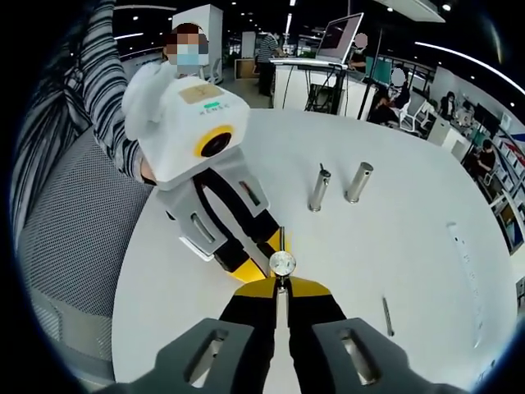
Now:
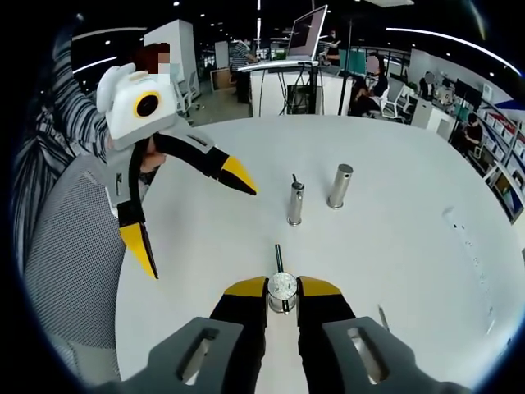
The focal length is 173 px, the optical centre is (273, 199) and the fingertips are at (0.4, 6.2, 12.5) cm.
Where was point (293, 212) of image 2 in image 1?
[315, 198]
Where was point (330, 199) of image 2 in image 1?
[347, 193]
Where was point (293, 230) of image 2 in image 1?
[312, 215]
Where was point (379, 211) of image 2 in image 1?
[390, 212]
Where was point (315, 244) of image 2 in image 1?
[330, 231]
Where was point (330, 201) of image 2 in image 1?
[348, 195]
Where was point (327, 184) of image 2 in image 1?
[345, 179]
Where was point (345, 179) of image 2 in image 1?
[365, 176]
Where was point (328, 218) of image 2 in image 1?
[344, 210]
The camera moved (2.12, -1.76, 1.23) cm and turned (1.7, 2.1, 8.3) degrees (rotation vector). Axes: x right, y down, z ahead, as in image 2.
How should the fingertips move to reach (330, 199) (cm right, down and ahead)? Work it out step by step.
Same point in image 1: (347, 193)
Lens distortion: too large to triangulate
Depth by eye ≈ 23.7 cm
Right of the camera ≈ 8.0 cm
Down from the camera ≈ -0.1 cm
From the fingertips = (right, down, depth) − fingertips = (8.0, -0.1, 23.7) − (0.4, 6.2, 12.5) = (7.6, -6.3, 11.2) cm
Between the fingers? no
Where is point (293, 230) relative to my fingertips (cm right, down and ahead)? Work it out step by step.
Same point in image 1: (312, 215)
Lens distortion: small
Corrected for the turn = (312, 215) rotated by (-1.7, -2.1, -8.3) degrees = (308, 215)
Disparity in x = 308 − 293 = 15 px
Pixels from centre = 308 − 273 = 35 px
Depth = (focal length × move right − pixels from centre × move ahead) / disparity = (173 × 2.12 − 35 × 1.23) / 15 = (366.76 − 43.05) / 15 = 323.71 / 15 = 21.6 cm
Right of the camera = (x − centre x) × depth / focal length = (293 − 273) × 21.6 / 173 = 2.5 cm
Down from the camera = (y − centre y) × depth / focal length = (230 − 199) × 21.6 / 173 = 3.9 cm
From the fingertips = (right, down, depth) − fingertips = (2.5, 3.9, 21.6) − (0.4, 6.2, 12.5) = (2.1, -2.3, 9.1) cm
Between the fingers? no
